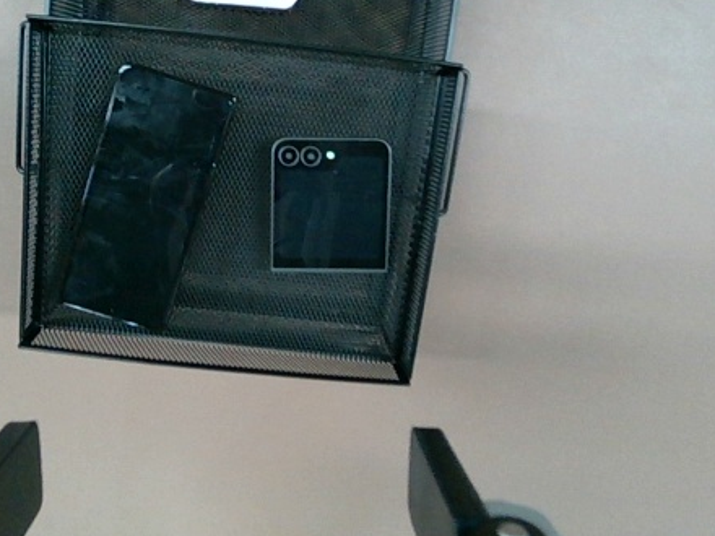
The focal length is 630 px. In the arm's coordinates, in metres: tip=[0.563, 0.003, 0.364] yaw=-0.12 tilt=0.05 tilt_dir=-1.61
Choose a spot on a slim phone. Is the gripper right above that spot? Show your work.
Slim phone: at (164, 121)
Spot straight below the gripper: (252, 210)
Offset right in the picture: about -0.049 m
Offset up in the picture: about 0.079 m
Picture right, in the arm's axes = (cos(yaw), sin(yaw)) = (cos(-0.12), sin(-0.12)) = (0.993, -0.120)
Picture up, in the arm's axes = (-sin(yaw), cos(yaw)) = (0.120, 0.993)
Move = offset right * picture right + offset up * picture up = -0.049 * (0.993, -0.120) + 0.079 * (0.120, 0.993) = (-0.039, 0.084) m
New position = tip + move = (0.563, 0.003) + (-0.039, 0.084) = (0.524, 0.087) m
Distance to move = sqrt((-0.039)^2 + 0.084^2) = 0.093 m
Lined up (within 0.02 m)? 0.093 >= 0.02, so no
